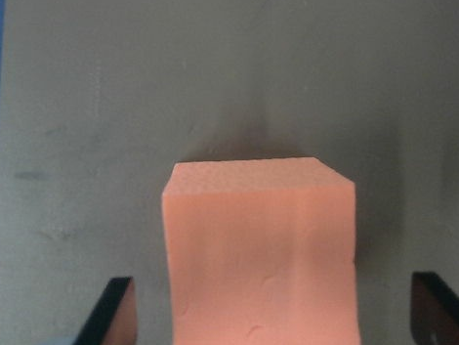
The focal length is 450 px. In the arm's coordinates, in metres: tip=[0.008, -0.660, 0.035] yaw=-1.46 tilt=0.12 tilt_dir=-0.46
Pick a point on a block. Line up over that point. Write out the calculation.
Block: pixel (259, 246)
Spot straight below the gripper: (270, 285)
Error right in the picture ≈ -0.006 m
Error up in the picture ≈ 0.021 m
Picture right, in the arm's axes = (cos(yaw), sin(yaw)) = (cos(-1.46), sin(-1.46)) = (0.111, -0.994)
Picture up, in the arm's axes = (-sin(yaw), cos(yaw)) = (0.994, 0.111)
Move = error right * picture right + error up * picture up = -0.006 * (0.111, -0.994) + 0.021 * (0.994, 0.111) = (0.020, 0.008) m
New position = tip + move = (0.008, -0.660) + (0.020, 0.008) = (0.028, -0.652) m
Distance to move = sqrt(0.020^2 + 0.008^2) = 0.022 m
Already lined up (within 0.02 m)? 0.022 >= 0.02, so no
